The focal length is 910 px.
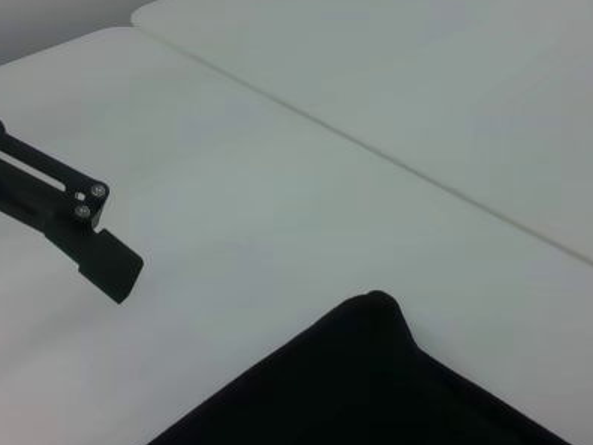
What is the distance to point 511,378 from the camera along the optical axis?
1.311ft

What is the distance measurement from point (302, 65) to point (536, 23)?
0.179 meters

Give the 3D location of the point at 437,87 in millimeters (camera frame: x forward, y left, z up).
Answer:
(621, -97, 92)

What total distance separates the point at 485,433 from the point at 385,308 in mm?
79

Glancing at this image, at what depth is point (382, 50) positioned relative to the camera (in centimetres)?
68.1

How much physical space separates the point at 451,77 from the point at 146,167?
0.220 meters

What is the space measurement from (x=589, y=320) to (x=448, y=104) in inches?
8.68

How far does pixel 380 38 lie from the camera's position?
2.292 feet

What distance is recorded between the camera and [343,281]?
0.465 m

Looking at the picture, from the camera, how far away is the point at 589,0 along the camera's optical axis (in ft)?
2.319

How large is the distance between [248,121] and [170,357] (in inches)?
8.90

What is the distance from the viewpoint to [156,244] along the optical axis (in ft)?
1.682

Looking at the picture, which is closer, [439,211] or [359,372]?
[359,372]

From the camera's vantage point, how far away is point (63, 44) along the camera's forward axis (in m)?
0.767

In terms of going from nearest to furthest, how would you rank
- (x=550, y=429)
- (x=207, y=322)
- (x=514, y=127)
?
(x=550, y=429) → (x=207, y=322) → (x=514, y=127)

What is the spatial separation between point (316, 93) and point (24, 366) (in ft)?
0.951

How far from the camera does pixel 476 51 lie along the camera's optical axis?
660 millimetres

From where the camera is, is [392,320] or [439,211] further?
[439,211]

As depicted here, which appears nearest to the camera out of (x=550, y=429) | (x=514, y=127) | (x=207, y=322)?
(x=550, y=429)

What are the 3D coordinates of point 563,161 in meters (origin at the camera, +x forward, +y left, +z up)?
(0.531, -0.155, 0.035)

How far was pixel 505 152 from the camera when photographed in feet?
1.791

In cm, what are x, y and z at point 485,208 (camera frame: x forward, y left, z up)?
(50.5, -10.5, 0.8)

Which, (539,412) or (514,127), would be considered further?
(514,127)
